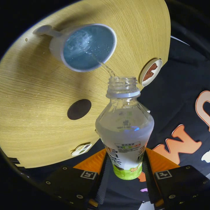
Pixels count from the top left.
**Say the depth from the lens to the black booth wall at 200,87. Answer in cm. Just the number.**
43.6

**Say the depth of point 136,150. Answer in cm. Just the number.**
8.5

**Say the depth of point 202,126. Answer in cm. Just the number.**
38.4

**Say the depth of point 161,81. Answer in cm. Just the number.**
60.4

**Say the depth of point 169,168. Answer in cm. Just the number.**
6.2

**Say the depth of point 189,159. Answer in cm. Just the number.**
37.4

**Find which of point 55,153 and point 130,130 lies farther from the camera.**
point 55,153

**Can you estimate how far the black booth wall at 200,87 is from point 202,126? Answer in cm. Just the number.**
34.4

